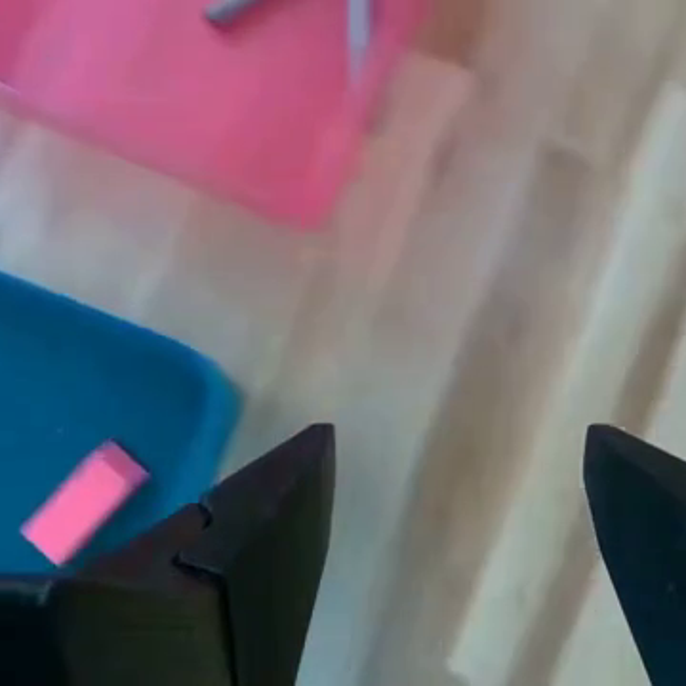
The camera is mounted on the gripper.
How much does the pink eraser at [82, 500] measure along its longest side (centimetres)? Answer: About 5.1 cm
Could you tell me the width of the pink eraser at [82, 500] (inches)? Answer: About 0.9 in
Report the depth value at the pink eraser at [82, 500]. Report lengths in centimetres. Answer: About 25.4 cm
